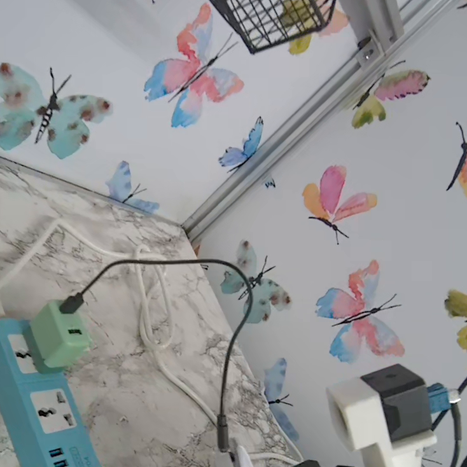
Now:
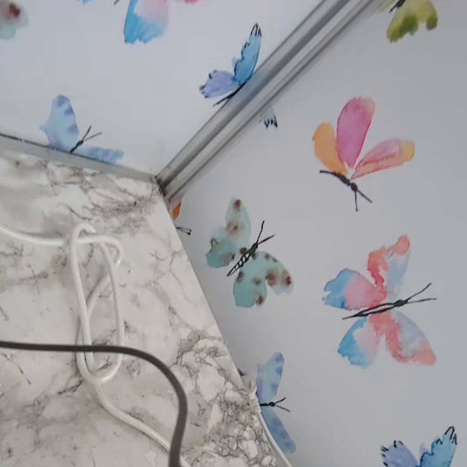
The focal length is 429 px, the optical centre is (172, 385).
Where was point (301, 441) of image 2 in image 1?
[302, 430]
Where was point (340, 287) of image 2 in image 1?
[328, 302]
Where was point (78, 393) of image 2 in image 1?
[143, 357]
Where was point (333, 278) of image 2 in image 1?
[323, 295]
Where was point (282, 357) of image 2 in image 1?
[285, 361]
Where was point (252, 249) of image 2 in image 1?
[258, 277]
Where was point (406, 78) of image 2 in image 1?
[366, 152]
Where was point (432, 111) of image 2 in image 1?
[386, 173]
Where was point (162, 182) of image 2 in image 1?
[186, 228]
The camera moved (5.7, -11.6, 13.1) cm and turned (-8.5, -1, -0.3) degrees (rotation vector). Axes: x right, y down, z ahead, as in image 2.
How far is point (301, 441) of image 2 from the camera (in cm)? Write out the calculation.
In image 1: (302, 430)
Lens distortion: small
With the camera's turn undone = (302, 430) rotated by (8.5, 1, 0.3) degrees = (310, 367)
Disparity in y = 367 - 441 = -74 px
Pixels from centre = 367 - 385 = -18 px
Depth = (focal length × move down - pixels from centre × move ahead) / disparity = (429 × (-11.6) - (-18) × 13.1) / (-74) = (-4976.4 - (-235.8)) / (-74) = -4740.6 / (-74) = 64.1 cm
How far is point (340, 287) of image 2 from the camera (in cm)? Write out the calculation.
In image 1: (328, 302)
Lens distortion: small, but non-square pixels can throw off triangulation
Depth ≈ 56.5 cm
